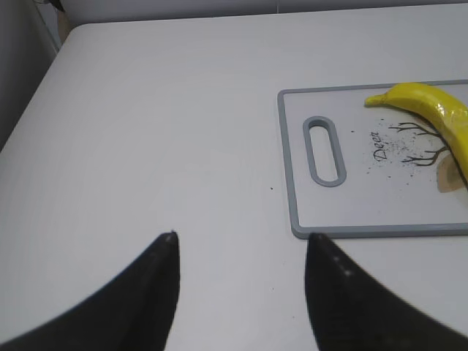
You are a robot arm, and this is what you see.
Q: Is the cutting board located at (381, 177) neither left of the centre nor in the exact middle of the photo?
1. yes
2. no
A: 1
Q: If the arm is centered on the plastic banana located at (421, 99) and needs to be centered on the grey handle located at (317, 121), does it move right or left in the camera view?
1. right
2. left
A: 2
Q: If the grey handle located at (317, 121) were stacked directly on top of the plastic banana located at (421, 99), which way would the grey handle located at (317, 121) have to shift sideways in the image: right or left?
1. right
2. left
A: 1
